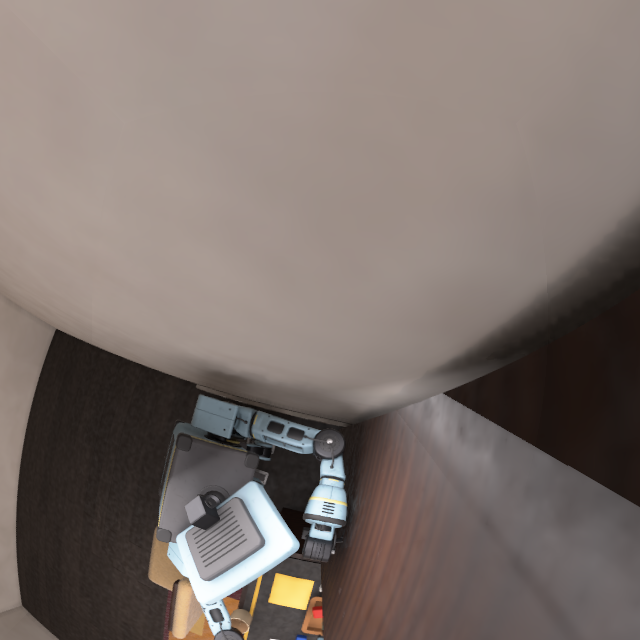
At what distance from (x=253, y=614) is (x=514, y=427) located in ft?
4.888

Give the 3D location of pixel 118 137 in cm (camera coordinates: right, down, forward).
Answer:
(-13.2, -11.9, 13.1)

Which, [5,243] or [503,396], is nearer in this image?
[503,396]

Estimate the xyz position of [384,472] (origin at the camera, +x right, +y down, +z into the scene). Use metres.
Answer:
(0.123, 0.290, 0.491)

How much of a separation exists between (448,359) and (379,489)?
305mm

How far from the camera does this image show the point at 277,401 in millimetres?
1522

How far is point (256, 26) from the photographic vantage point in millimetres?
72

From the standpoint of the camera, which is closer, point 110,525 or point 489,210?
point 489,210

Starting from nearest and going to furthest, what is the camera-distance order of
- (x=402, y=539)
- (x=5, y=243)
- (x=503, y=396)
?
(x=503, y=396), (x=402, y=539), (x=5, y=243)

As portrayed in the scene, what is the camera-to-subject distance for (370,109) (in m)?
0.104

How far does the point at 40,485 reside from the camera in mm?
1518

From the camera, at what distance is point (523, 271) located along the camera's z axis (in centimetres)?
17.0

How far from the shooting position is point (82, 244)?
0.283 m

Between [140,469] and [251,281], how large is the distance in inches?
89.42

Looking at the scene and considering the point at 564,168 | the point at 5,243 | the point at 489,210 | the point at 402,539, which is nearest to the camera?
the point at 564,168

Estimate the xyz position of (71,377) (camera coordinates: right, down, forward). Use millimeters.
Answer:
(-2307, 534, 1964)

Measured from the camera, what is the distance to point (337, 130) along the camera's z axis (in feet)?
0.387

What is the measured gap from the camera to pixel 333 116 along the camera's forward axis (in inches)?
4.37

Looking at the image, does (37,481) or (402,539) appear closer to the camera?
(402,539)

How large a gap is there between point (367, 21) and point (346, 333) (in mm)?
319

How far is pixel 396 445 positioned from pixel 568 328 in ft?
1.152

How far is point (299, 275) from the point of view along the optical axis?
0.255 metres

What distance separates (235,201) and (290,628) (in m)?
1.616
